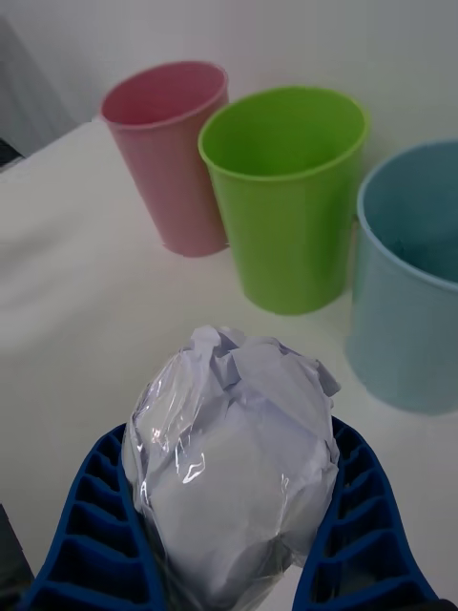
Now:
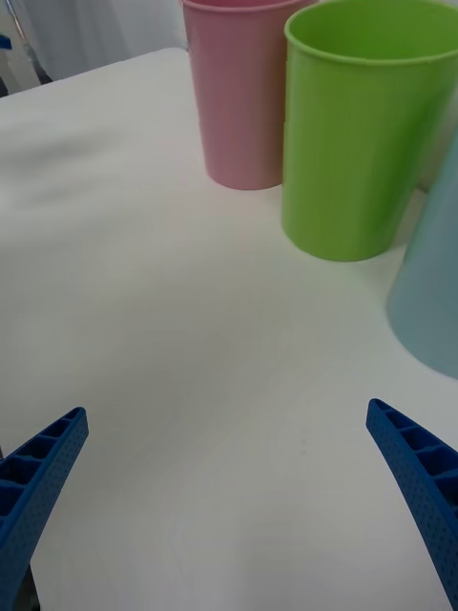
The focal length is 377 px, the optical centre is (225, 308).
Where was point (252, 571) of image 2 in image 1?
out of view
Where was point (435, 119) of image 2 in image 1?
[348, 198]
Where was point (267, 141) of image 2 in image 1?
[211, 214]
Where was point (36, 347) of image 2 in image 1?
[44, 461]
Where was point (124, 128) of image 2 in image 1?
[77, 210]
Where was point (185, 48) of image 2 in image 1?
hidden
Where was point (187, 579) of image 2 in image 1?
out of view
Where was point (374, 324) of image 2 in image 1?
[340, 371]
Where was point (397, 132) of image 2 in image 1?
[317, 216]
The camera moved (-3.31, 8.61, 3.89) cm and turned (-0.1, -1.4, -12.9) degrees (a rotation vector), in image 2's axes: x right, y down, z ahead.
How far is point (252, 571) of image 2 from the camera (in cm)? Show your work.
In image 1: out of view, so can't triangulate
Estimated depth ≈ 27.4 cm
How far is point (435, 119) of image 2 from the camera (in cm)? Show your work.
In image 1: (348, 198)
Lens distortion: small
With the camera's turn undone = (348, 198) rotated by (0.1, 1.4, 12.9) degrees = (380, 228)
Disparity in y = 228 − 119 = 109 px
Pixels from centre = 228 − 308 = -80 px
Depth = (focal length × move down − pixels from centre × move ahead) / disparity = (377 × 8.61 − (-80) × 3.89) / 109 = (3245.97 − (-311.2)) / 109 = 3557.17 / 109 = 32.6 cm
